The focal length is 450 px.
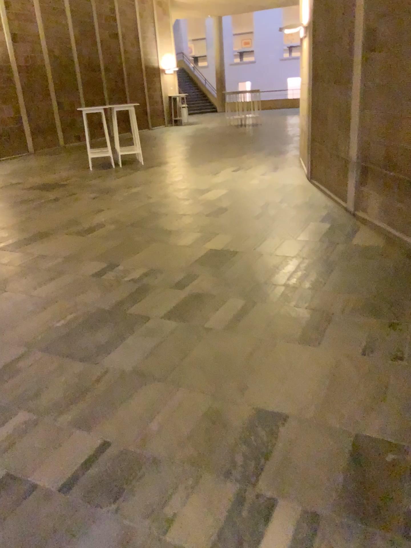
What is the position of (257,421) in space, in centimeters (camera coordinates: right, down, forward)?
(24, 69, 205)

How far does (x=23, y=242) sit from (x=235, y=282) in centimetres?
256

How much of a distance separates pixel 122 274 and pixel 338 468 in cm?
251

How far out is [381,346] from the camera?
2545 mm

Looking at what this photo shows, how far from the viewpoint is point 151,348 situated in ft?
8.83

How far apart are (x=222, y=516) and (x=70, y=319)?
1.88 metres

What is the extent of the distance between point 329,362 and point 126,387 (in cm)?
110

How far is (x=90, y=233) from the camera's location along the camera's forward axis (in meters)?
4.93

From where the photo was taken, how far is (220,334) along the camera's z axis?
2.81m

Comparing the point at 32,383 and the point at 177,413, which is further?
the point at 32,383

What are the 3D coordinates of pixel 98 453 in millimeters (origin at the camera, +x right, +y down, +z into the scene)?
(-450, 787, 1919)

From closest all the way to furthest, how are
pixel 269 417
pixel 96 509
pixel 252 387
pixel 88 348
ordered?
pixel 96 509 → pixel 269 417 → pixel 252 387 → pixel 88 348

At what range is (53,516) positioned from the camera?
1.65 m

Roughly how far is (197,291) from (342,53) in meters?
3.27

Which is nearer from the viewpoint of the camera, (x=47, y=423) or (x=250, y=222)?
(x=47, y=423)

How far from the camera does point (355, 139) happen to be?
4.67m

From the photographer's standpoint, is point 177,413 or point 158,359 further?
point 158,359

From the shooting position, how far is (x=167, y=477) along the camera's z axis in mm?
1782

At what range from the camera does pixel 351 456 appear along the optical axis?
1.82 m

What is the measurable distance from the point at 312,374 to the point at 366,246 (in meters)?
2.07

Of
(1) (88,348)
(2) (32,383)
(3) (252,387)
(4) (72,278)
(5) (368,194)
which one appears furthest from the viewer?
(5) (368,194)

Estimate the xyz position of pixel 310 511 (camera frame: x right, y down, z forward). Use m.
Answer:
(0.37, 0.86, 1.59)

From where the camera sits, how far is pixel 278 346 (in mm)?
2639
